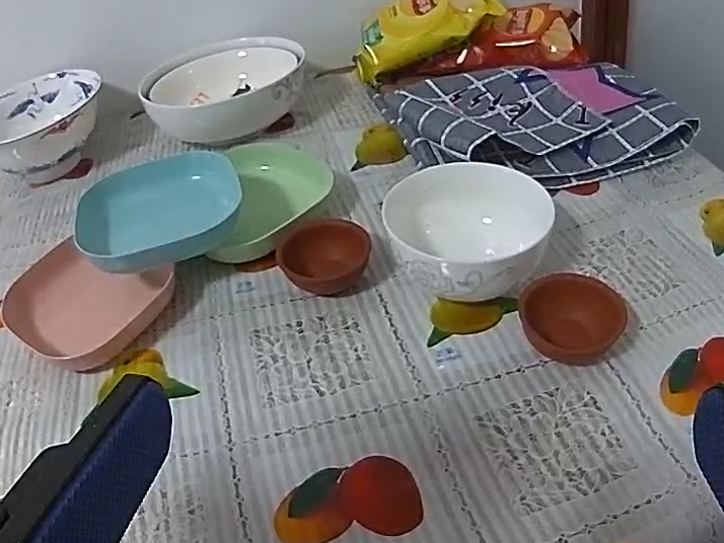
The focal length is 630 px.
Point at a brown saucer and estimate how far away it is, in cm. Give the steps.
Pixel: (575, 317)
Endpoints: (536, 281), (605, 349)
Apparent size = sqrt((605 - 536)^2 + (349 - 281)^2) = 97 px
True size ≈ 6.6 cm
Depth = focal length * true size / apparent size = 630 * 6.6 / 97 = 42.9 cm
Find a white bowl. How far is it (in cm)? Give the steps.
Pixel: (468, 225)
Endpoints: (386, 231), (550, 231)
Apparent size = 550 - 386 = 164 px
True size ≈ 11.6 cm
Depth = focal length * true size / apparent size = 630 * 11.6 / 164 = 44.6 cm
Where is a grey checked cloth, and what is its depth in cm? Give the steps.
Pixel: (524, 115)
Endpoints: (399, 132), (697, 122)
Apparent size = sqrt((697 - 399)^2 + (132 - 122)^2) = 298 px
True size ≈ 28.7 cm
Depth = focal length * true size / apparent size = 630 * 28.7 / 298 = 60.7 cm
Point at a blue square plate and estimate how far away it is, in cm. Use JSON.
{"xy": [175, 207], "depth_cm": 49.8}
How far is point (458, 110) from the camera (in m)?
0.61
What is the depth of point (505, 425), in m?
0.36
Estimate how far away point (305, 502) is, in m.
0.32
